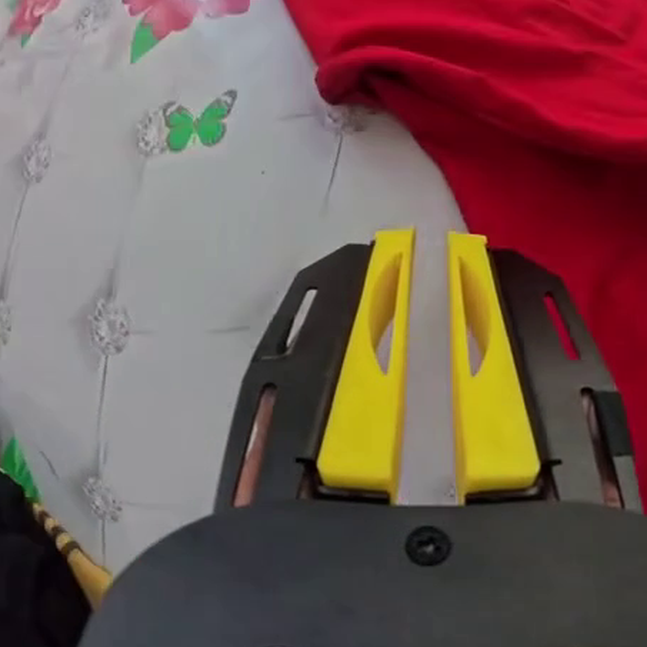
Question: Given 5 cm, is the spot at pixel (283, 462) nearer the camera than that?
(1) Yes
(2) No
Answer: 2

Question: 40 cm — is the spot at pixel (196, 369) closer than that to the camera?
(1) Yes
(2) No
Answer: 1

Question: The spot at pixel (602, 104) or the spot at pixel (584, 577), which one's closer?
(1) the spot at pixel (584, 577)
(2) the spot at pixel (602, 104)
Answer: 1

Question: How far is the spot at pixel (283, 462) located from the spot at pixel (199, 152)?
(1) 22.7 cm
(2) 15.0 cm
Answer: 1

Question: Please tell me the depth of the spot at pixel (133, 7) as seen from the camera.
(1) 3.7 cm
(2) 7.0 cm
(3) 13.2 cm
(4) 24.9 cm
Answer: 4

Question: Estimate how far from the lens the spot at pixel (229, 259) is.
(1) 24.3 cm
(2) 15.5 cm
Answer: 1

